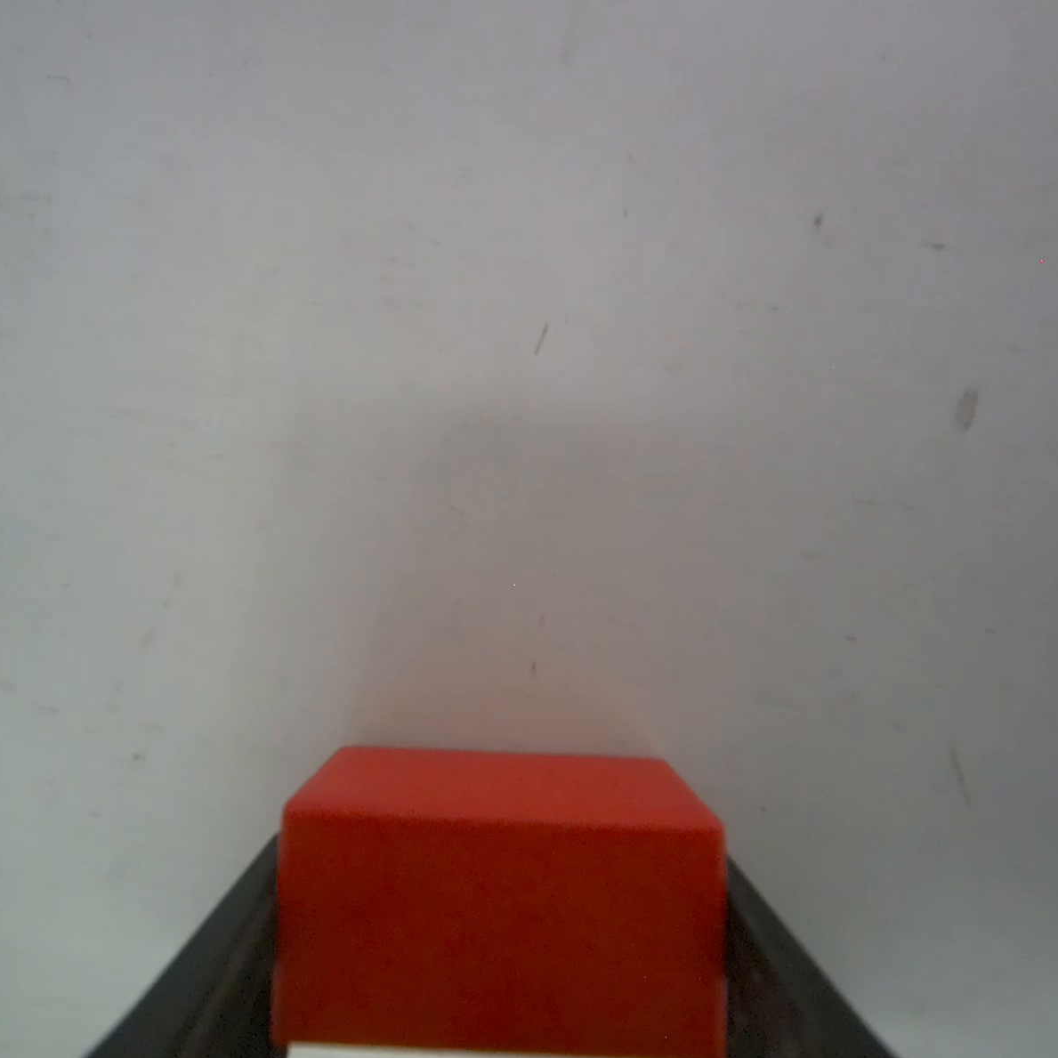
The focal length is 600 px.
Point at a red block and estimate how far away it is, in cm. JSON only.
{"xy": [506, 892], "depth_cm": 7.5}
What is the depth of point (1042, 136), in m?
0.118
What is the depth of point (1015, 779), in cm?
10.5
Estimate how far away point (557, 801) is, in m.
0.084
